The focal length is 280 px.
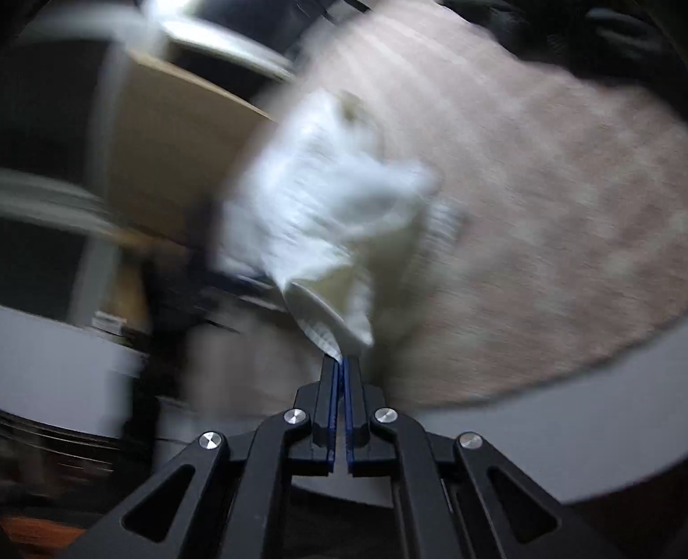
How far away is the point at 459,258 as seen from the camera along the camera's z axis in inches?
5.56

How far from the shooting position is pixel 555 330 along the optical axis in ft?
0.31

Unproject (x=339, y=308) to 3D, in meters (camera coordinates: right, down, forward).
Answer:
(-0.002, 0.014, 0.130)

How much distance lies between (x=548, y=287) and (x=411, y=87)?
20.3 centimetres

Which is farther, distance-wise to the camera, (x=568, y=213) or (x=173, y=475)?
(x=568, y=213)

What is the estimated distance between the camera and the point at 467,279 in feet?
0.45

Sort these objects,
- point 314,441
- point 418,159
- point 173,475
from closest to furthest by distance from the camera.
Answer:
point 173,475 → point 314,441 → point 418,159

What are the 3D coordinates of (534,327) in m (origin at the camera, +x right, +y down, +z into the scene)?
(0.087, 0.021, 0.102)

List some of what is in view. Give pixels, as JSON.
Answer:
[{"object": "white garment", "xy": [331, 207]}]

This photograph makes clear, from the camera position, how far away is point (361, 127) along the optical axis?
0.22 metres

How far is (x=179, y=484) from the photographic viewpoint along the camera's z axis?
0.156ft

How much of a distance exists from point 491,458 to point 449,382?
0.08m

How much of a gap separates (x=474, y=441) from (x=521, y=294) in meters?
0.08

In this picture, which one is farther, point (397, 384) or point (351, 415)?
point (397, 384)

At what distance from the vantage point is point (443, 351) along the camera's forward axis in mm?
137

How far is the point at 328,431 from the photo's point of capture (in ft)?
0.25

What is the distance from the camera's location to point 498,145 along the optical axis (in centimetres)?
13.0

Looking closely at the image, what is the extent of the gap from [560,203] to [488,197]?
43 mm
